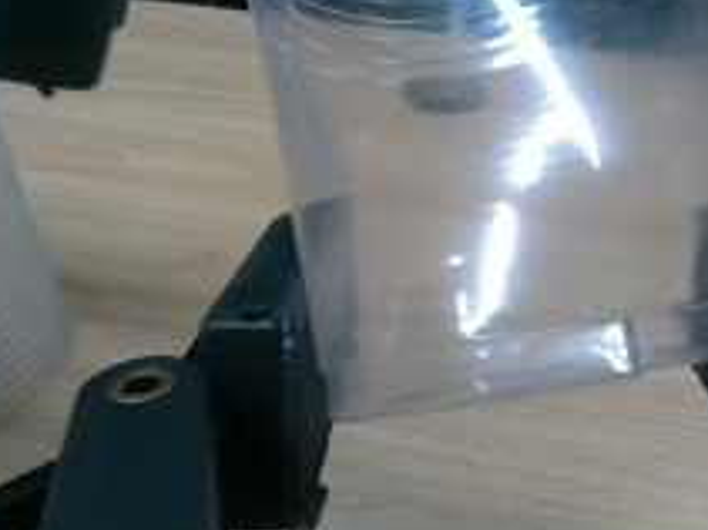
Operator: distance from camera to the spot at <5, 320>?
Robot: ~23.0 cm
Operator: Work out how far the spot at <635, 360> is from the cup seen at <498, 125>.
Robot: ~2.7 cm
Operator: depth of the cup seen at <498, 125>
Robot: ~7.2 cm
